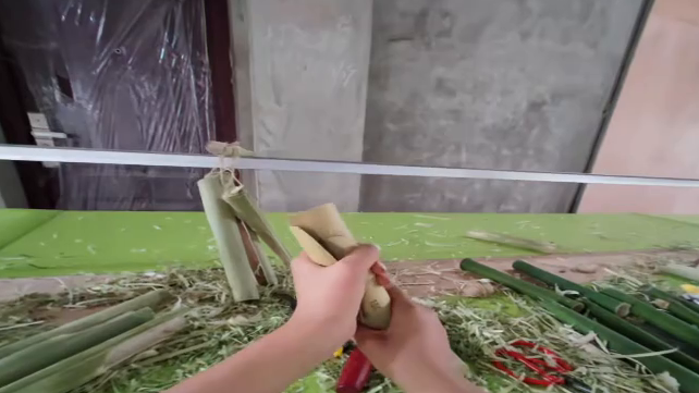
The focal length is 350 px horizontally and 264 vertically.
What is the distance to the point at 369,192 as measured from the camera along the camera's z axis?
7.993 ft

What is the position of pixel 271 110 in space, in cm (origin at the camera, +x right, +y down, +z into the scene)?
(-32.7, -47.0, 165.2)

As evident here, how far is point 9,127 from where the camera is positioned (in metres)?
1.811

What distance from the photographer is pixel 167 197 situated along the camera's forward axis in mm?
2028

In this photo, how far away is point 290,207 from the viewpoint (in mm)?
1839

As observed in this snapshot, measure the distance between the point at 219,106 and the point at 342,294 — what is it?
1.970 m

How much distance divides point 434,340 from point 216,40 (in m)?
2.053

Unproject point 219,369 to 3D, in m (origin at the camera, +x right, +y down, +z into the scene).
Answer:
(-0.081, 0.141, 0.198)

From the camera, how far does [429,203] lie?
2.570 m

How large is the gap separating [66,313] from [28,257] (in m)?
0.318

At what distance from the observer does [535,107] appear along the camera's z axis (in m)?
2.670

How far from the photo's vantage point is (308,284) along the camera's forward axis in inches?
9.68

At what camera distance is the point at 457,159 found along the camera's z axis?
2530 millimetres

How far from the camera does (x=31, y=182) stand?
1879 mm

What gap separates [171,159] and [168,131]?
5.230 ft

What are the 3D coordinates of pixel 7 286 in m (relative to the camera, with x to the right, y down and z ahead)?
(-0.533, 0.191, 0.564)
